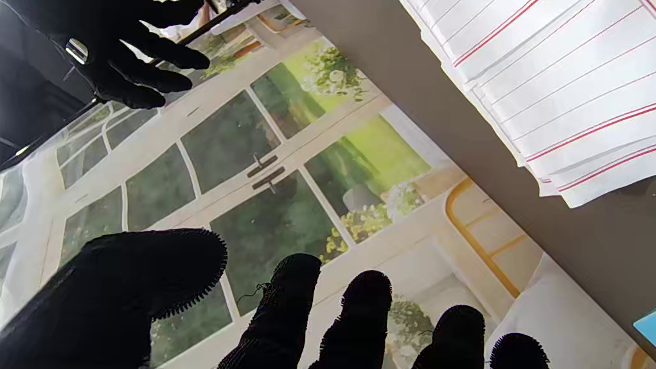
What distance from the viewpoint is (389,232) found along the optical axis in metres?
0.55

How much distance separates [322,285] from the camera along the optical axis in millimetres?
525

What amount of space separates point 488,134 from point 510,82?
0.16 m

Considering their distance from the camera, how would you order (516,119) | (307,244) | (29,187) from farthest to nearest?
(29,187) > (307,244) > (516,119)

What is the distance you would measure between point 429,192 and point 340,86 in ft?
1.08

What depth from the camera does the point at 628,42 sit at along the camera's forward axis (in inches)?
7.32

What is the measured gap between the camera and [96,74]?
30.6cm

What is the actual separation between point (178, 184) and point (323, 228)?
1.162ft

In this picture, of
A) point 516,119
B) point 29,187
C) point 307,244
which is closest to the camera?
point 516,119

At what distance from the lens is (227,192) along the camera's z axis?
68.4 cm

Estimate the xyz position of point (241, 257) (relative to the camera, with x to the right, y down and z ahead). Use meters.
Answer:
(-0.146, 0.122, 0.583)

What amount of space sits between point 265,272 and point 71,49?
0.39 metres

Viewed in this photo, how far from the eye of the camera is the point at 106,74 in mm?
311

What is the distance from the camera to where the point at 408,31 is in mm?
421

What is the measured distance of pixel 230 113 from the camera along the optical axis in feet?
2.69

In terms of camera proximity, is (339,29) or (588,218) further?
(339,29)

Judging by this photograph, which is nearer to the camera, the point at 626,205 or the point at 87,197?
the point at 626,205

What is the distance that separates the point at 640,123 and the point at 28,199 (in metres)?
1.13

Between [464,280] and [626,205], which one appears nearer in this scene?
[626,205]

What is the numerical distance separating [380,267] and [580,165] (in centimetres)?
31.8

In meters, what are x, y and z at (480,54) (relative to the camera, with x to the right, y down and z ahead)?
(0.111, -0.094, 0.260)

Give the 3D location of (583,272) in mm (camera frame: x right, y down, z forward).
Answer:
(301, 104, 418)

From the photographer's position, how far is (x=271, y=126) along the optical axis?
0.76m
